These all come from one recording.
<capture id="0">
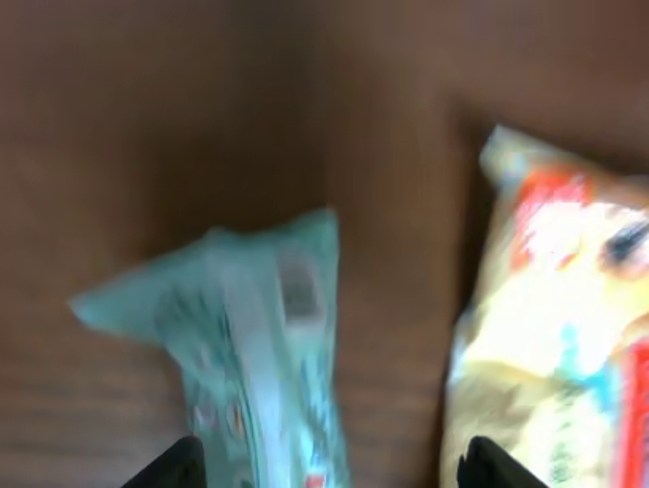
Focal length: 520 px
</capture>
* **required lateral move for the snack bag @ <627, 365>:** Right.
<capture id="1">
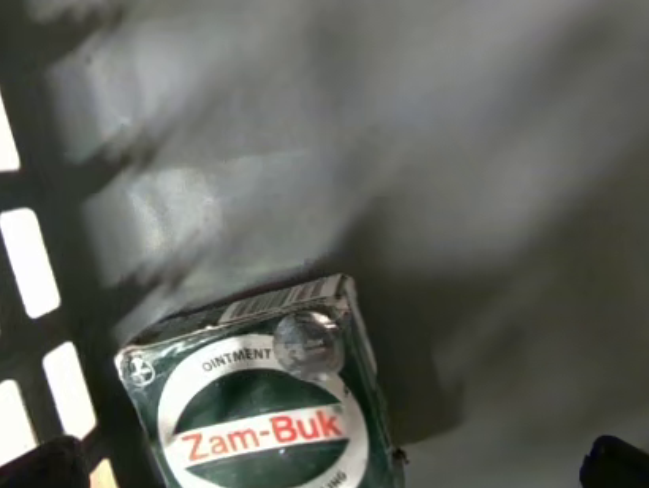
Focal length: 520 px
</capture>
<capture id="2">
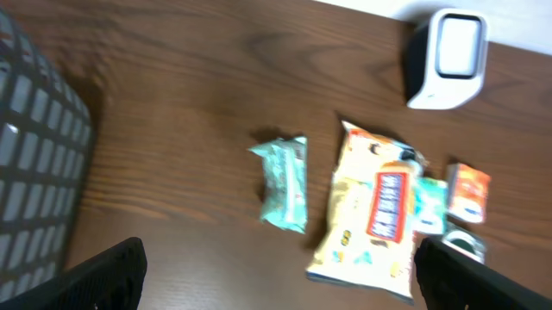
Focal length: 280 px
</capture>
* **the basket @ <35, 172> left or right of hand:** Left.
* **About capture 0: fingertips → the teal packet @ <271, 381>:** 1.9 in.
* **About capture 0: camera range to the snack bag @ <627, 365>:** 6.3 in.
